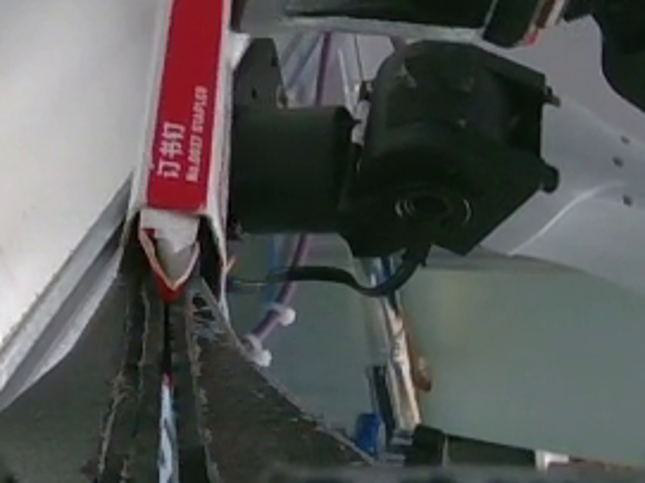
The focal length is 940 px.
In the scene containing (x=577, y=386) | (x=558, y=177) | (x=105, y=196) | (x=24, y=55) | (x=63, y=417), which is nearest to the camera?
(x=63, y=417)

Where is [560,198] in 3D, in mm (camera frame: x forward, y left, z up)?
(408, -97, 19)

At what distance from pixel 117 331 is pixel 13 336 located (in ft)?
0.654

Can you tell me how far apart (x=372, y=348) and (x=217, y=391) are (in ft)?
2.393

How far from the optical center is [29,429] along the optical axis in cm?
8.2

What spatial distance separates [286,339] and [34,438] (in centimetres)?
59.1

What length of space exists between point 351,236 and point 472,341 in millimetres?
551

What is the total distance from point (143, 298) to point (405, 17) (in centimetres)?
11.7

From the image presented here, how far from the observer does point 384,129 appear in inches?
15.97

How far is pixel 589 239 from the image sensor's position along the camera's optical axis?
0.426 meters

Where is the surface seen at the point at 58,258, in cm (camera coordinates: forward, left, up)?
(32.3, 9.4, -0.6)

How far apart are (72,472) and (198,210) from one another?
7.3cm

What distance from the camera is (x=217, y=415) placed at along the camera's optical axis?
8.8 cm

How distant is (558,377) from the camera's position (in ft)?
3.088

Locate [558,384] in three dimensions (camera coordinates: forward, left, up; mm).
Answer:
(946, -219, -134)

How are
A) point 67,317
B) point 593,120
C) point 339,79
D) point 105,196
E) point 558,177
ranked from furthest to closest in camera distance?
1. point 339,79
2. point 593,120
3. point 558,177
4. point 105,196
5. point 67,317

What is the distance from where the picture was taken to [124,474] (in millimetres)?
73

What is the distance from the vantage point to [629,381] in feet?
3.016

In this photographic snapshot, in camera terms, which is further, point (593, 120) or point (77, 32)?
point (593, 120)

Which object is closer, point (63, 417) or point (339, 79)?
point (63, 417)

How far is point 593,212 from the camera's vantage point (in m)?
0.415

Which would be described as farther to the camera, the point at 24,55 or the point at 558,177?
the point at 558,177

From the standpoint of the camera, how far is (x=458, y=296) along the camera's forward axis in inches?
36.69
